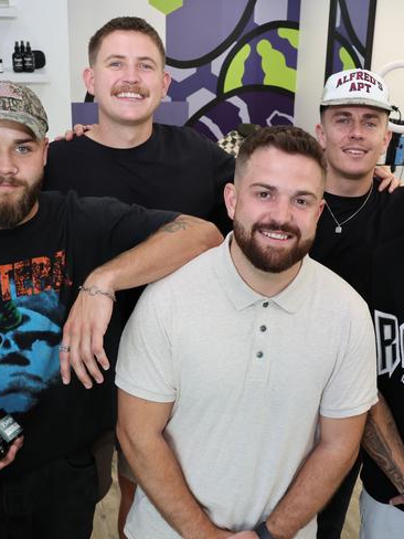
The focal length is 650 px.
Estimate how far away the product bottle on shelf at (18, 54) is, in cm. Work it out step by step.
Opposite edges: (17, 40), (17, 72)
Actual size: about 19.6 cm
Apparent size = 72 - 40 = 32 px
Distance = focal length * actual size / apparent size = 650 * 19.6 / 32 = 398.1 cm
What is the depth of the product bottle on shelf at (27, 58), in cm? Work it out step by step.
Opposite edges: (27, 41), (29, 72)
Actual size: about 19.3 cm
Apparent size = sqrt((29 - 27)^2 + (72 - 41)^2) = 31 px
Distance = focal length * actual size / apparent size = 650 * 19.3 / 31 = 404.7 cm
